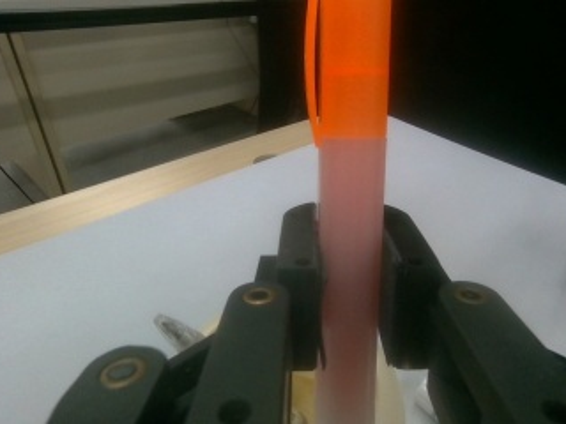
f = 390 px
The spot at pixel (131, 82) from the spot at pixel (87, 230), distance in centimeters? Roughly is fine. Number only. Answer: 126
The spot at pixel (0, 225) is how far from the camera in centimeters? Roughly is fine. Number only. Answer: 42
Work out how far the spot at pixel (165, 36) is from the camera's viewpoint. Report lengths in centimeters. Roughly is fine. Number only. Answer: 148
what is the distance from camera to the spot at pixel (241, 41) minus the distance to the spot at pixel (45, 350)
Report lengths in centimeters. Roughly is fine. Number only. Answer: 144
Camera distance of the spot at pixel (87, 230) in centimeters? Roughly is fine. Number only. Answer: 38
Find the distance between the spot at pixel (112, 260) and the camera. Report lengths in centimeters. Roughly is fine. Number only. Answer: 35
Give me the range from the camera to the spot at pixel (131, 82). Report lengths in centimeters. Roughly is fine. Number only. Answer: 147
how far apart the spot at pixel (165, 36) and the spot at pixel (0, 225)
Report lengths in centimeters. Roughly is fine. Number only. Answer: 127
